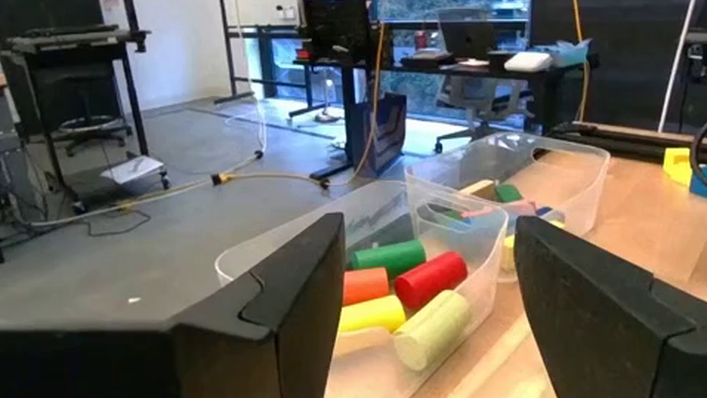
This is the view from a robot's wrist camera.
**Question:** Tell me how to nudge the arm so it's aiming right at the orange cylinder at column 366, row 281.
**Answer:** left: 1.8 centimeters; down: 16.7 centimeters

**Question:** Would you say the green cylinder at column 398, row 256 is less than 50 centimeters from the gripper's fingertips?
**Answer:** yes

**Question:** How far past the fingertips, in the pointing direction, is the orange cylinder at column 366, row 281?
**Answer:** around 22.5 centimeters

